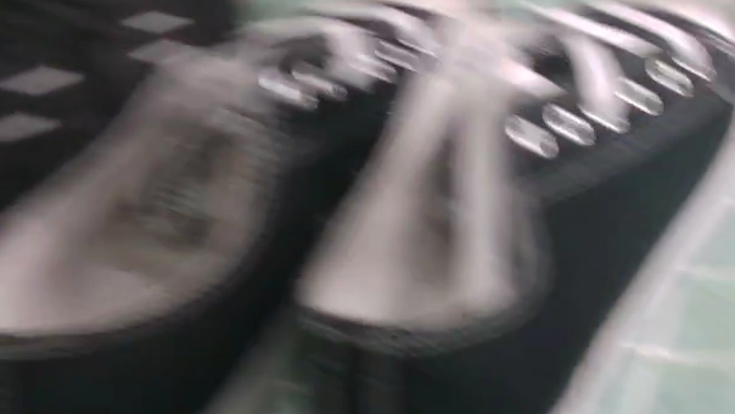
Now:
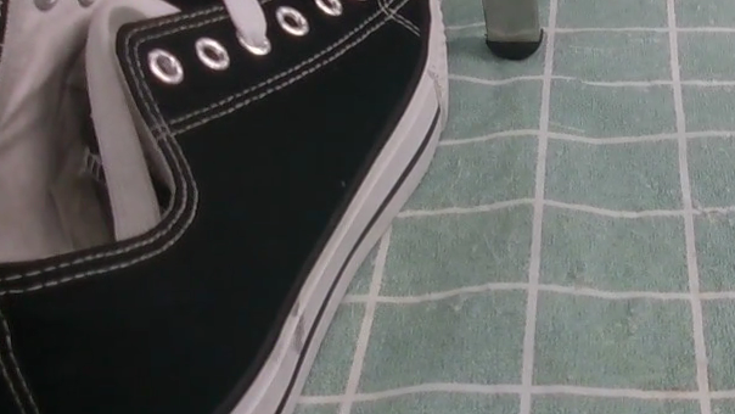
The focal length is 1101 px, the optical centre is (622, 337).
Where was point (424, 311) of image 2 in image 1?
[699, 372]
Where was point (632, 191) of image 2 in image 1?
out of view
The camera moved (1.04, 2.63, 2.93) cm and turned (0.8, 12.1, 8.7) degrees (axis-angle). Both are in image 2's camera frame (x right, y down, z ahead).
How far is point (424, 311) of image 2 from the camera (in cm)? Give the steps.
Same point in image 1: (699, 372)
Lens distortion: small
With the camera's turn undone = (699, 372) rotated by (-0.8, -12.1, -8.7) degrees = (472, 393)
Parallax in y = 393 − 311 = 82 px
Pixels from centre = 393 − 337 = 56 px
Depth = (focal length × move down − pixels from centre × move ahead) / parallax = (1101 × 2.63 − 56 × 2.93) / 82 = (2895.63 − 164.08) / 82 = 2731.55 / 82 = 33.3 cm
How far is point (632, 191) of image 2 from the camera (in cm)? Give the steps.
Same point in image 1: out of view, so can't triangulate
Depth ≈ 37.9 cm
